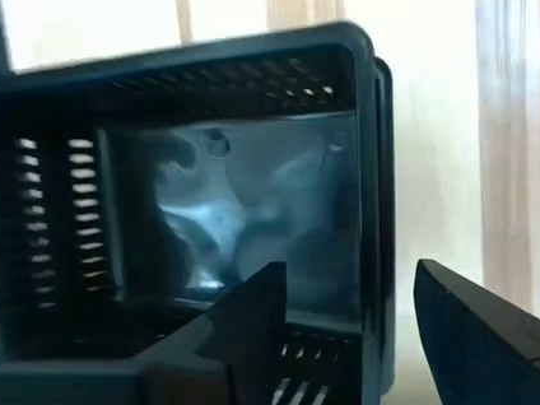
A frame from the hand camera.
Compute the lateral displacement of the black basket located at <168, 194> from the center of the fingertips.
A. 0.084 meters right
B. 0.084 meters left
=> B.
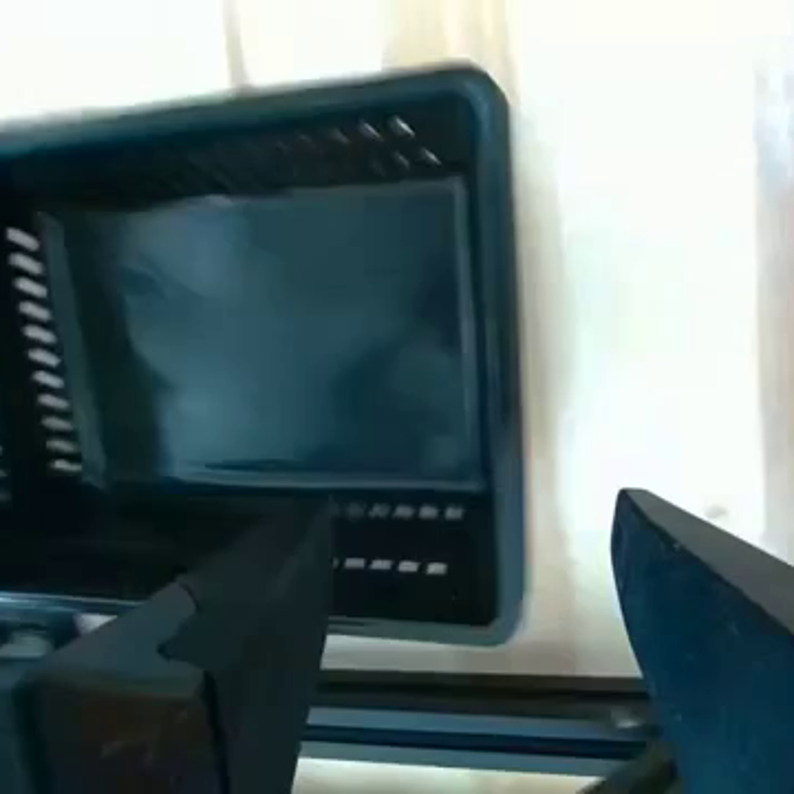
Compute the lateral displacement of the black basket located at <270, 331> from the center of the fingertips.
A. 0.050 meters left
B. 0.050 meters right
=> A.
